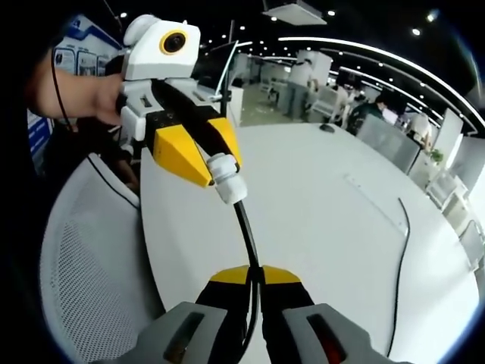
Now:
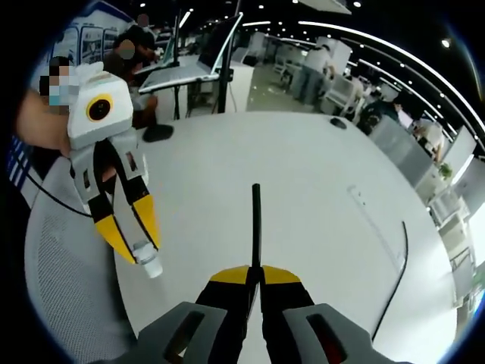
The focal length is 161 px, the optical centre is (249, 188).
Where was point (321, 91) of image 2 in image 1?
[308, 104]
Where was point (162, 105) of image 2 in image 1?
hidden
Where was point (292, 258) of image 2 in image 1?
[308, 227]
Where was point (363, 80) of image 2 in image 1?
[346, 87]
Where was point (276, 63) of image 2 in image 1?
[262, 82]
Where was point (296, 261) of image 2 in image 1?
[312, 229]
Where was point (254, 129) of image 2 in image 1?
[256, 139]
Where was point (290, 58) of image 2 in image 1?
[274, 76]
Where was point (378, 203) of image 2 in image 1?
[372, 185]
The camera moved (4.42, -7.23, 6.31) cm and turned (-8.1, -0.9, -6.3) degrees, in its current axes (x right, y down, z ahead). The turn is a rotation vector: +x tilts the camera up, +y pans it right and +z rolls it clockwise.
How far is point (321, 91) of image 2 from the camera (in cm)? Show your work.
In image 1: (308, 104)
Lens distortion: too large to triangulate
Estimated depth ≈ 263.1 cm
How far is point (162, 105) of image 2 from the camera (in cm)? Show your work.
In image 1: hidden, so can't triangulate
Estimated depth ≈ 140.2 cm
